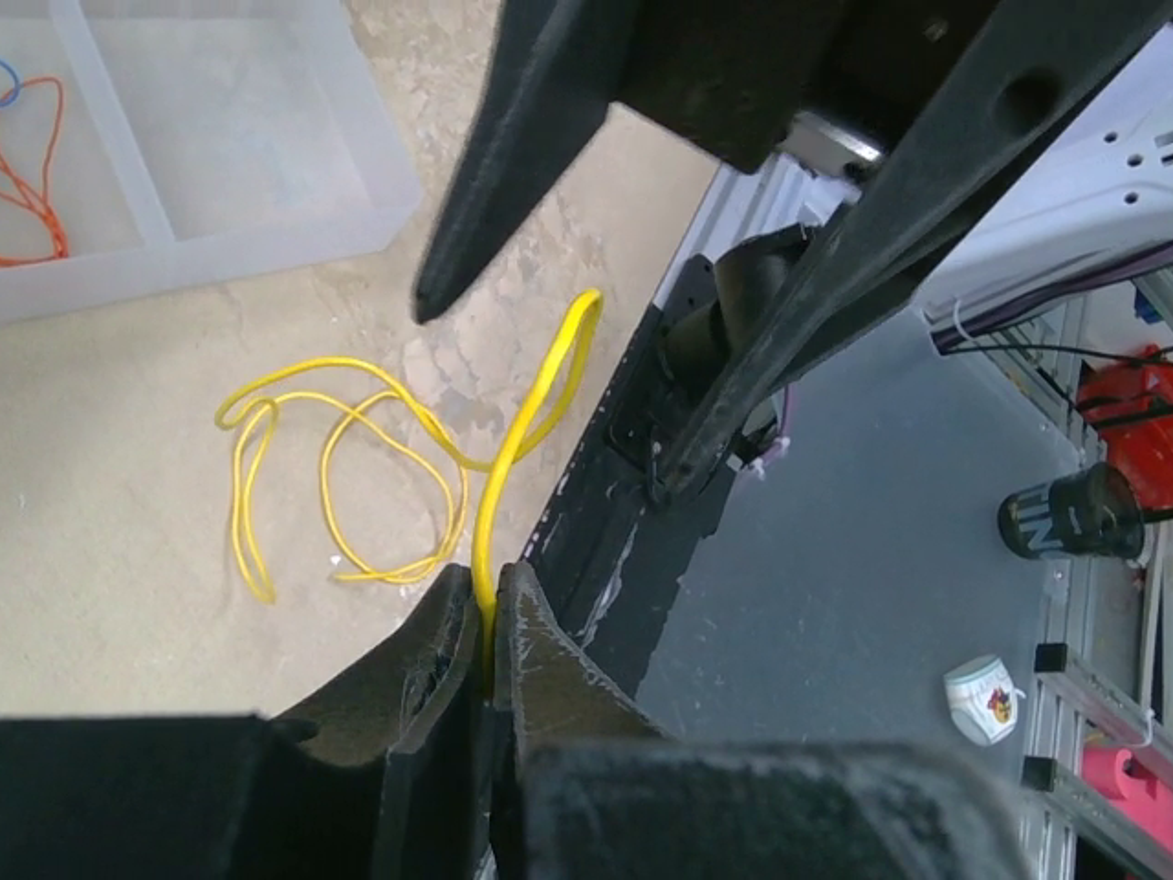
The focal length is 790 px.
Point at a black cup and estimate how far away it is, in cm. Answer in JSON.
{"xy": [1074, 517], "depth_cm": 69.0}
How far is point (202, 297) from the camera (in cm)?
43.8
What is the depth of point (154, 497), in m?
0.40
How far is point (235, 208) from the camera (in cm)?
46.0
